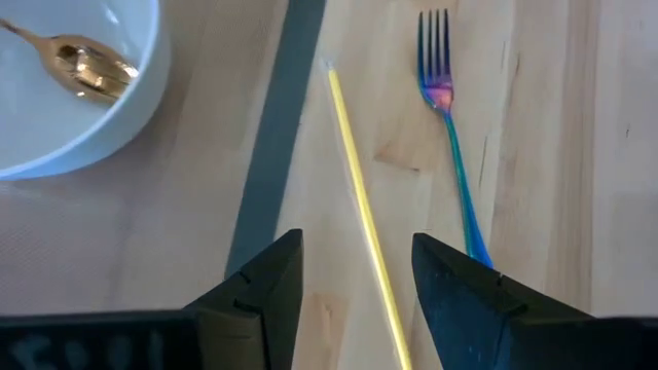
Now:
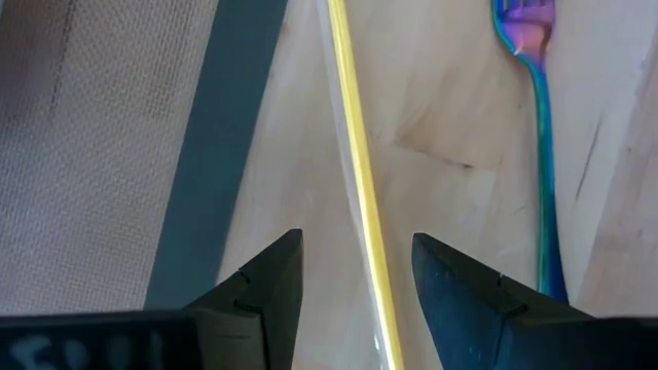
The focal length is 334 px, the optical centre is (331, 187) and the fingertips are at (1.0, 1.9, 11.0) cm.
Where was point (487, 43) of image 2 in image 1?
[419, 101]
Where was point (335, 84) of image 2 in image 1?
[337, 127]
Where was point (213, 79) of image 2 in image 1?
[266, 128]
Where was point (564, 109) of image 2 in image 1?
[465, 137]
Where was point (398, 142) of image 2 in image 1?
[375, 158]
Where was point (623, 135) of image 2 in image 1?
[499, 149]
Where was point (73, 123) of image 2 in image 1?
[182, 160]
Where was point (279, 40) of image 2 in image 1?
[304, 105]
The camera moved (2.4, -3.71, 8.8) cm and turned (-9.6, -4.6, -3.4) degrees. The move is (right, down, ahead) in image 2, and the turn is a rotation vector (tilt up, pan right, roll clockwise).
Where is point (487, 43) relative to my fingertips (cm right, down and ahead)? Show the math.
Same point in image 1: (419, 101)
Lens distortion: small
With the camera's turn undone = (419, 101) rotated by (9.6, 4.6, 3.4) degrees = (462, 42)
Parallax in x = 462 − 487 = -25 px
Pixels from centre = 462 − 331 = 131 px
Depth = (focal length × move right − pixels from centre × move ahead) ÷ parallax = (334 × 2.4 − 131 × 8.8) ÷ (-25) = (801.6 − 1152.8) ÷ (-25) = -351.2 ÷ (-25) = 14.0 cm
Right of the camera ≈ 6.6 cm
Down from the camera ≈ -6.1 cm
From the fingertips = (right, down, depth) − fingertips = (6.6, -6.1, 14.0) − (1.0, 1.9, 11.0) = (5.6, -8.0, 3.0) cm
If I closed now, would that point be between the fingertips? no
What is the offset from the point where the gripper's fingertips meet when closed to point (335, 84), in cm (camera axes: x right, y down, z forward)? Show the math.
Same point in image 1: (337, 127)
Lens distortion: small
With the camera's turn undone = (337, 127) rotated by (9.6, 4.6, 3.4) degrees = (370, 68)
Parallax in x = 370 − 335 = 35 px
Pixels from centre = 370 − 331 = 39 px
Depth = (focal length × move right − pixels from centre × move ahead) ÷ parallax = (334 × 2.4 − 39 × 8.8) ÷ 35 = (801.6 − 343.2) ÷ 35 = 458.4 ÷ 35 = 13.1 cm
Right of the camera = (x − centre x) × depth ÷ focal length = (335 − 331) × 13.1 ÷ 334 = 0.2 cm
Down from the camera = (y − centre y) × depth ÷ focal length = (84 − 187) × 13.1 ÷ 334 = -4.0 cm
From the fingertips = (right, down, depth) − fingertips = (0.2, -4.0, 13.1) − (1.0, 1.9, 11.0) = (-0.8, -5.9, 2.1) cm
If I closed now, would that point be between the fingertips? no
